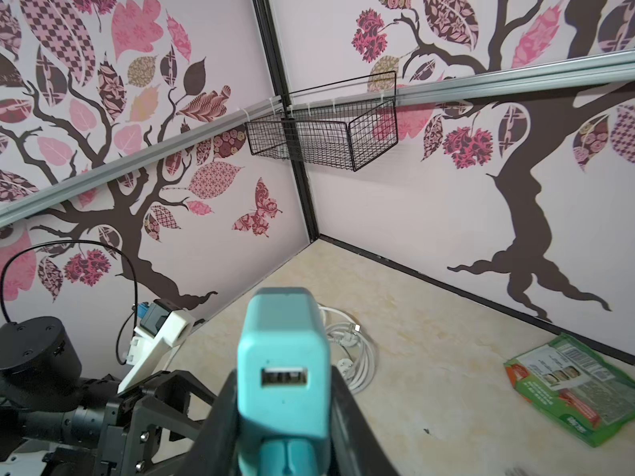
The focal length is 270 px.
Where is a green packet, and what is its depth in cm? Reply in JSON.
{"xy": [581, 391], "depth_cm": 40.6}
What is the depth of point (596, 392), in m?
0.398
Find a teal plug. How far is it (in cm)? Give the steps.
Pixel: (285, 371)
Edge pixels: (237, 383), (330, 383)
Span in the image = 330 − 237 = 93 px
Physical span ≈ 2.5 cm
Depth = focal length × physical span ÷ span in the image = 270 × 2.5 ÷ 93 = 7.3 cm
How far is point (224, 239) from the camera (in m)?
0.814
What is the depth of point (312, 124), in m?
0.749
